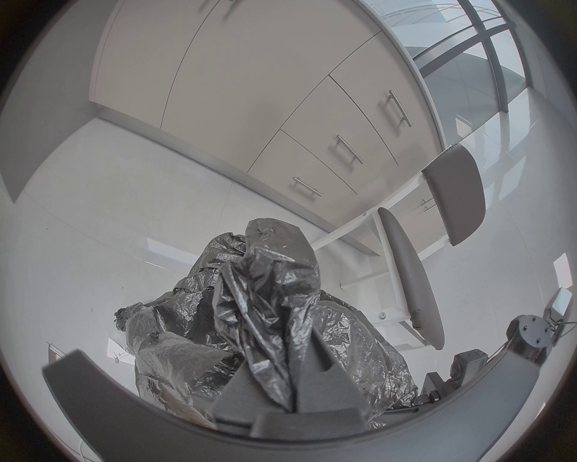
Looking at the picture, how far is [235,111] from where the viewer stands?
15.48 inches

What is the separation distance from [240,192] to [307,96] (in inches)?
18.35

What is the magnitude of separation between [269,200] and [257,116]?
0.422m

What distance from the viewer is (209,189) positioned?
0.570m

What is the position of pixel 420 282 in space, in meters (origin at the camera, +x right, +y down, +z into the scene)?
(0.254, 0.099, 0.234)

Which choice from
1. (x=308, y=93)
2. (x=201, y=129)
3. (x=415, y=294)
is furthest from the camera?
(x=201, y=129)

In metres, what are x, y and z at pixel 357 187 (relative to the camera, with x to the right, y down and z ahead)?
(0.311, -0.196, 0.648)

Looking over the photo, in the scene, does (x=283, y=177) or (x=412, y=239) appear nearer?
(x=283, y=177)

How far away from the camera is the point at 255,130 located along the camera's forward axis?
1.476ft

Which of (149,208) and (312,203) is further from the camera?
(312,203)

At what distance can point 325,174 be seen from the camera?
59.9cm

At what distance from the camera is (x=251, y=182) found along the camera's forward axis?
2.219ft

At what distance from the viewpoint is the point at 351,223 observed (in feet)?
1.805

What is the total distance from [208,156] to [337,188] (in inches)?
21.99

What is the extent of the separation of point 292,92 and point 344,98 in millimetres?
157

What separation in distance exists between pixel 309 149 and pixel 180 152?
0.530 meters

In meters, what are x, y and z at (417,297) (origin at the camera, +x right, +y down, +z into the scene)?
(0.229, 0.117, 0.214)

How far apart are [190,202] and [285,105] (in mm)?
447

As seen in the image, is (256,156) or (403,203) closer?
(256,156)

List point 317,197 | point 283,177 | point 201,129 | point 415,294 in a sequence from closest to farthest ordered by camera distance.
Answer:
point 415,294, point 201,129, point 283,177, point 317,197

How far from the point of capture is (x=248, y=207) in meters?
0.664

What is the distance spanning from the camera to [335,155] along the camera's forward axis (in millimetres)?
525

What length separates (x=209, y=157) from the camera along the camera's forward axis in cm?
55.7
